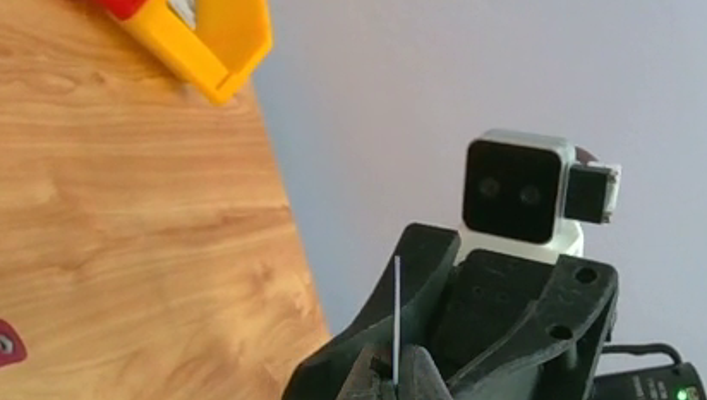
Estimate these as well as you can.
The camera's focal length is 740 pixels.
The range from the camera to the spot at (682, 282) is 71.0cm.
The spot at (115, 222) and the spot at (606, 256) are 47.5cm apart.
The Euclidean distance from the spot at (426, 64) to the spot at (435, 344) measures 53.7cm.
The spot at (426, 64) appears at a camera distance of 77.0cm.
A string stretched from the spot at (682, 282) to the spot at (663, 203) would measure 8.1cm.
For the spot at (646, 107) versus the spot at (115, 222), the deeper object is the spot at (646, 107).
